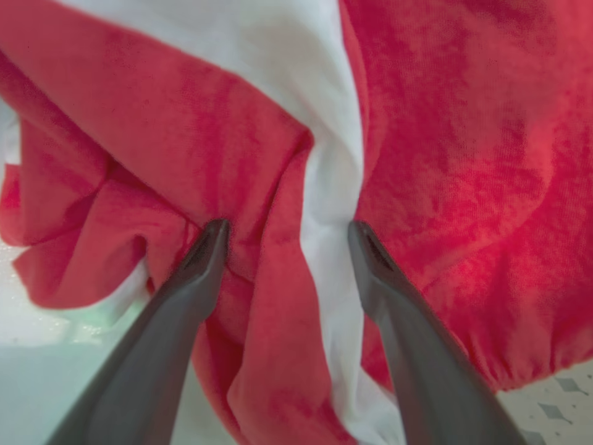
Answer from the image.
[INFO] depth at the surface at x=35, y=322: 10 cm
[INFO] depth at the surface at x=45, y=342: 10 cm
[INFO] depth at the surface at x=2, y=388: 10 cm
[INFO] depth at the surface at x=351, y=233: 9 cm
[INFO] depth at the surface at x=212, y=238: 9 cm
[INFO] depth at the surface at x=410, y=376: 6 cm
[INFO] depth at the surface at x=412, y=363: 6 cm
